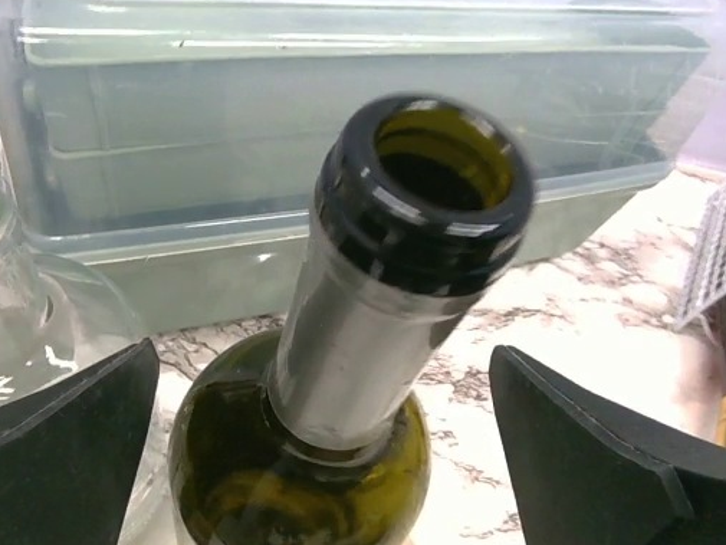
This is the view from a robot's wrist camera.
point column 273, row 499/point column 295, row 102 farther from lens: Point column 295, row 102
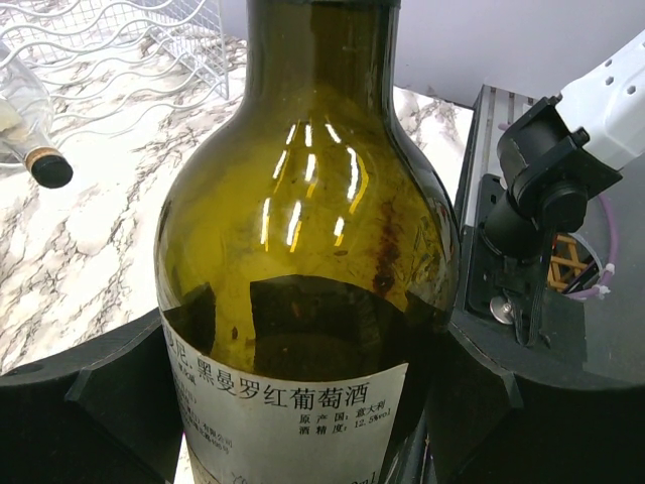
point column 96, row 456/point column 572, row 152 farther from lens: Point column 572, row 152
